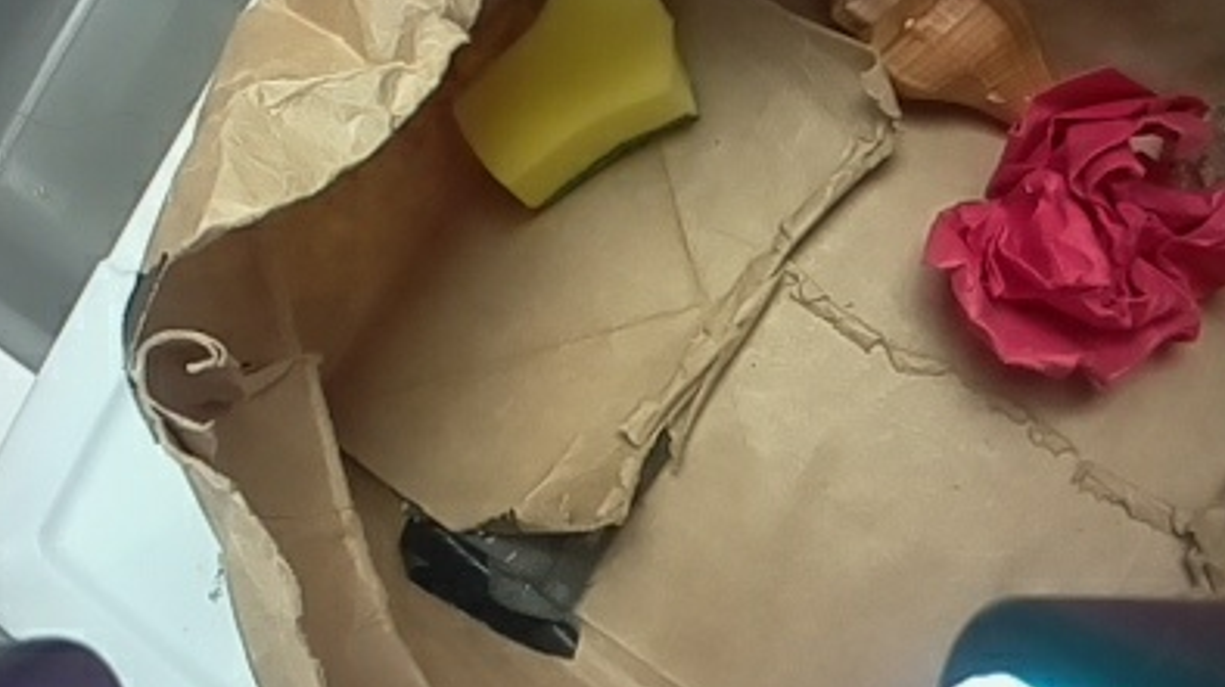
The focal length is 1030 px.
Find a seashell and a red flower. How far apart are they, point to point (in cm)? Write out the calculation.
Seashell: at (943, 29), depth ≈ 21.6 cm
Red flower: at (1092, 231), depth ≈ 18.4 cm
Difference in the image plane ≈ 4.9 cm
Depth difference = 21.6 - 18.4 = 3.2 cm
Distance = √(difference in the image plane² + depth difference²) = √(4.9² + 3.2²) = 5.9 cm
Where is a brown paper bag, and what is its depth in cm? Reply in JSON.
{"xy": [315, 51], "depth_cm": 17.3}
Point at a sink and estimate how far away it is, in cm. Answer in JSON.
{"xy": [35, 97], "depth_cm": 42.6}
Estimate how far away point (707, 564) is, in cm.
23.2
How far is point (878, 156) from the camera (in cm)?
23.1
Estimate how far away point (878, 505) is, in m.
0.224
